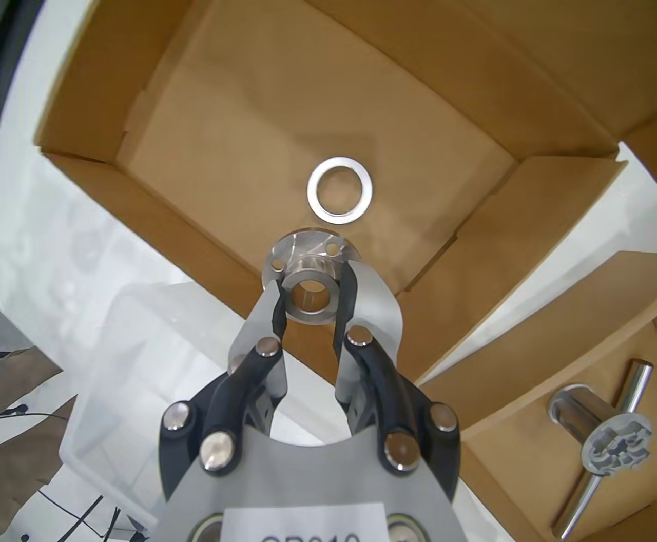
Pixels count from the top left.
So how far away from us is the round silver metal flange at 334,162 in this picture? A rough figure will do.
Roughly 19 cm
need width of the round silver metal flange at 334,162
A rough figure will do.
Roughly 5 cm
